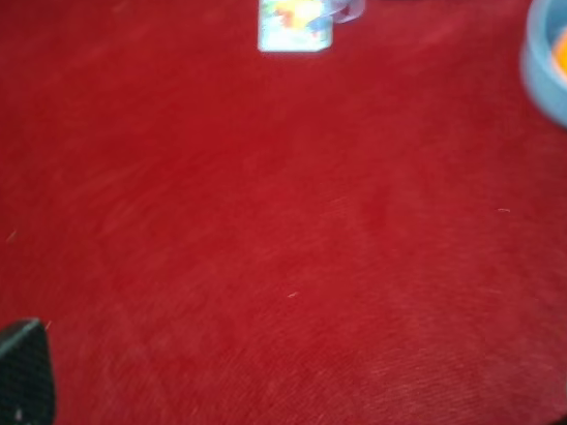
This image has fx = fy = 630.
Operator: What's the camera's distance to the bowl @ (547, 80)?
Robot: 40.8 cm.
